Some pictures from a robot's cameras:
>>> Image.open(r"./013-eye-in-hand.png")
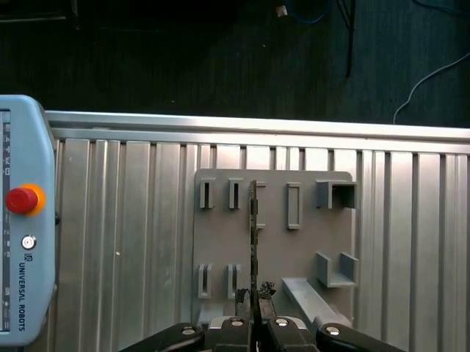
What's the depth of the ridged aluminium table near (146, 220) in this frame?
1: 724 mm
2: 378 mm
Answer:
2
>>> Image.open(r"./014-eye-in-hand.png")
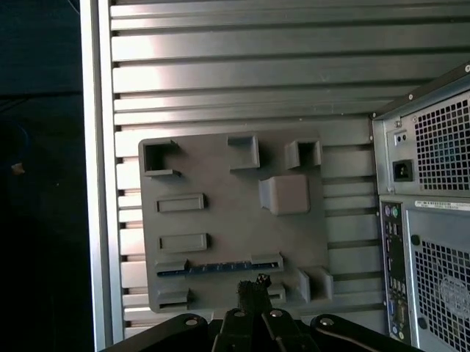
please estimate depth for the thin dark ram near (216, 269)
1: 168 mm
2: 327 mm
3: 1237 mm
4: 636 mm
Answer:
2
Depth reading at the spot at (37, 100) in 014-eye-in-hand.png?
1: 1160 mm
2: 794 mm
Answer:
1
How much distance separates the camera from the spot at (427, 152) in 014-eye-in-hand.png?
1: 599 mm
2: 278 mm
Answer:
2
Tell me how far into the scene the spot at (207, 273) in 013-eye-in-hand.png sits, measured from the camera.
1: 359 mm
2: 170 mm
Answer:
1
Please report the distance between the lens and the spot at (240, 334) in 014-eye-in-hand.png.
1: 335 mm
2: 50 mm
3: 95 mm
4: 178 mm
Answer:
3
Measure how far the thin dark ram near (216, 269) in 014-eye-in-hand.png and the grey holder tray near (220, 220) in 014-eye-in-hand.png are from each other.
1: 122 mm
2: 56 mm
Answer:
2
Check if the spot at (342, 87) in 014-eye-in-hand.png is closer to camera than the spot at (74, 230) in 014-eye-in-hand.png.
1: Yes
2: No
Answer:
1
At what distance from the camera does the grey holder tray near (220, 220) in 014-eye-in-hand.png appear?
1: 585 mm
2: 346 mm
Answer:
2
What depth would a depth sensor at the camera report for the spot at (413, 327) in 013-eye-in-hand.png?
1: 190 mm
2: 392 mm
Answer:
2
